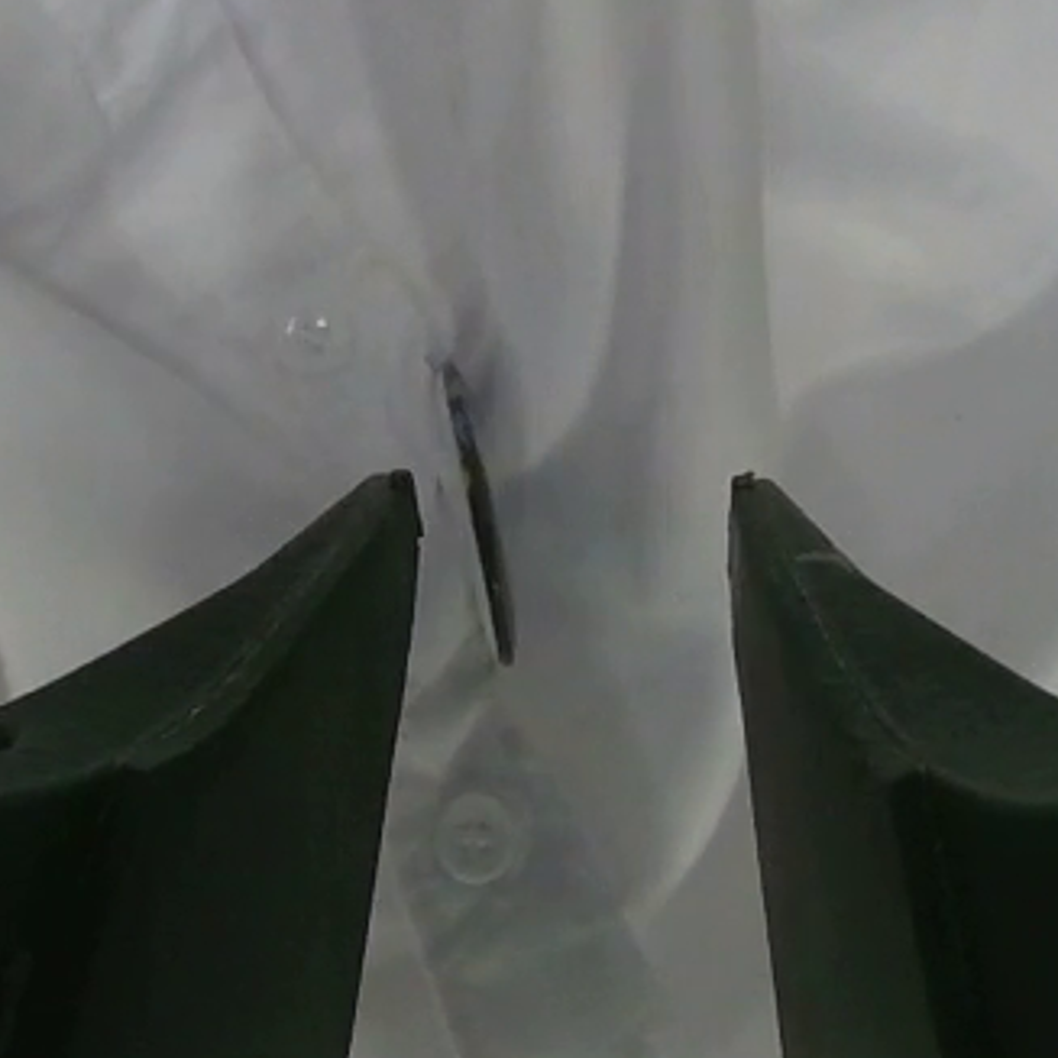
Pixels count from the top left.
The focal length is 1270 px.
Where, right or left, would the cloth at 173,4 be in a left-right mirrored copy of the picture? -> right
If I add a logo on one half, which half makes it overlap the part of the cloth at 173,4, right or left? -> left
